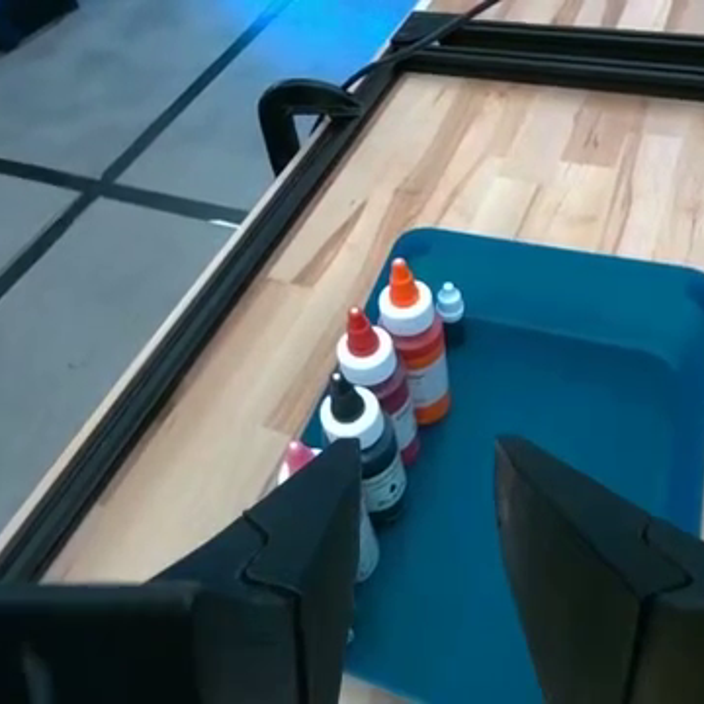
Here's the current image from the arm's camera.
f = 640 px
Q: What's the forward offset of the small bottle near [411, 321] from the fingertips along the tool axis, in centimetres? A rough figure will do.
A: 21 centimetres
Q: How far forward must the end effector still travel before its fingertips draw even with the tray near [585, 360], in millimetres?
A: 279 millimetres
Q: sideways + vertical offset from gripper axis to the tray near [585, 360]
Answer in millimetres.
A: 123 millimetres to the right, 83 millimetres down
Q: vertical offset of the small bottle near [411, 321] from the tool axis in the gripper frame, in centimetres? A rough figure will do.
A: 4 centimetres down
